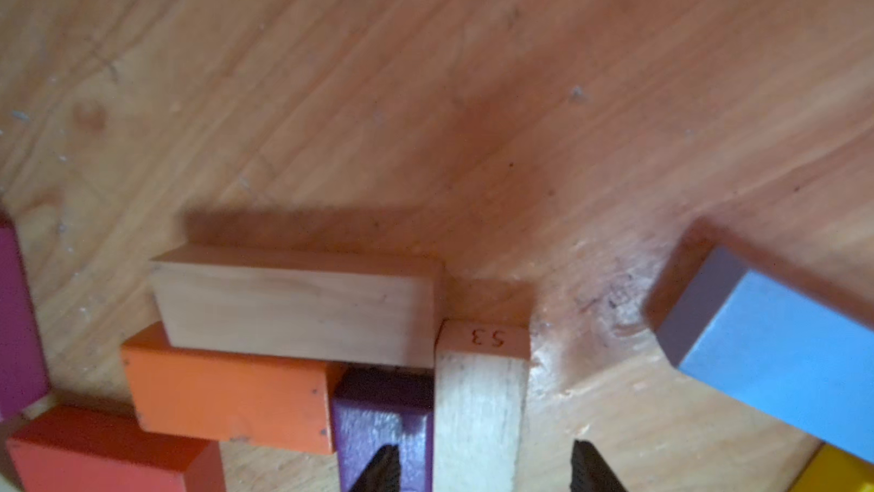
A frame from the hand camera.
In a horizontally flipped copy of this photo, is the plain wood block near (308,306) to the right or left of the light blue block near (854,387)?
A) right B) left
A

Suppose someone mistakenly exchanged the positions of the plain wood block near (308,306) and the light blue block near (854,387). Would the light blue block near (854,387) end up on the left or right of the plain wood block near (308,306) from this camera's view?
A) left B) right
A

